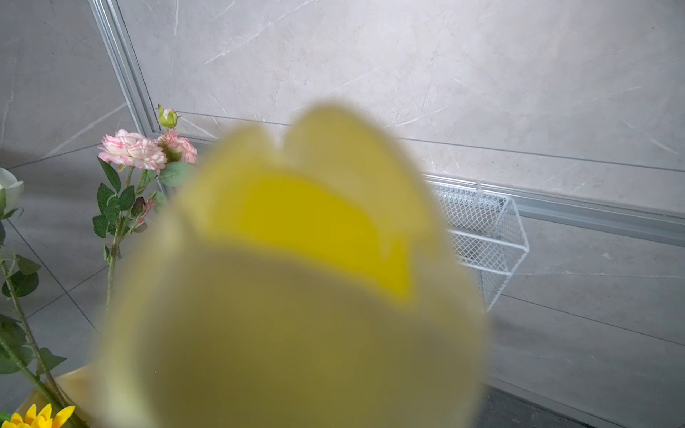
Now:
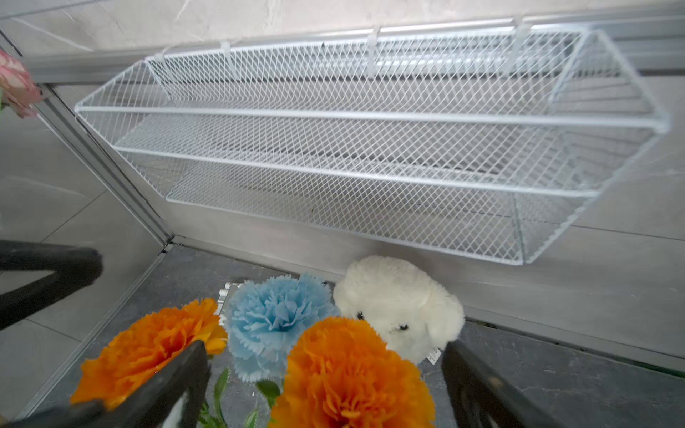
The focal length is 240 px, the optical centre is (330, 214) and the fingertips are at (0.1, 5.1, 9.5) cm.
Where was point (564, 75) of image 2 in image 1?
[501, 214]
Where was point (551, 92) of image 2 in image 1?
[496, 220]
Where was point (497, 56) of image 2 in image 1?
[469, 198]
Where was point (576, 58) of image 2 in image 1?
[505, 208]
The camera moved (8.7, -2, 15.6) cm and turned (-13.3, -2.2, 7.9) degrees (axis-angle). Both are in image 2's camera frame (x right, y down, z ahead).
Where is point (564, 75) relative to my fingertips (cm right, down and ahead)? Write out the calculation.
Match in image 1: (501, 214)
Lens distortion: small, but non-square pixels can throw off triangulation
Depth by eye ~ 17.7 cm
Right of the camera ~ 17.4 cm
Down from the camera ~ -9.6 cm
From the fingertips = (right, down, depth) - fingertips = (17.4, -9.6, 17.7) - (0.1, 5.1, 9.5) = (17.3, -14.7, 8.2) cm
Is that point where the fingertips would close? no
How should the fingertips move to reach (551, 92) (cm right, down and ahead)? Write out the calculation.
Match in image 1: (496, 220)
Lens distortion: small, but non-square pixels can throw off triangulation
Depth by eye ~ 18.7 cm
Right of the camera ~ 17.4 cm
Down from the camera ~ -8.9 cm
From the fingertips = (right, down, depth) - fingertips = (17.4, -8.9, 18.7) - (0.1, 5.1, 9.5) = (17.3, -14.0, 9.2) cm
Is that point where the fingertips would close? no
